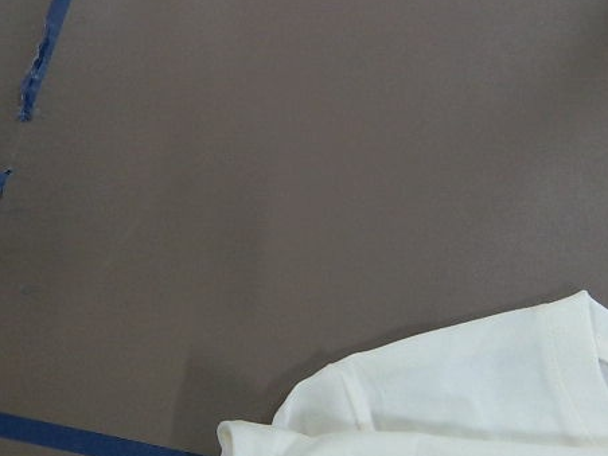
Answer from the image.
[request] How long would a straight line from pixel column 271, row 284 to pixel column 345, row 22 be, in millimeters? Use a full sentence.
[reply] The Euclidean distance from pixel column 271, row 284 to pixel column 345, row 22 measures 156 mm.
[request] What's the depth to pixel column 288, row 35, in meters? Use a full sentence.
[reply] Looking through the camera, pixel column 288, row 35 is about 0.345 m away.
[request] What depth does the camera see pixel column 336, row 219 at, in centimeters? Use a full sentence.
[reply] The camera is separated from pixel column 336, row 219 by 31.6 cm.
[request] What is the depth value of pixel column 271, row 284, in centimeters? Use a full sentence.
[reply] In camera coordinates, pixel column 271, row 284 has a depth of 30.4 cm.
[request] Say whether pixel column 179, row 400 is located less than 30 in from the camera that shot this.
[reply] Yes.
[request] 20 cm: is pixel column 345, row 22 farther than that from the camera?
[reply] Yes.
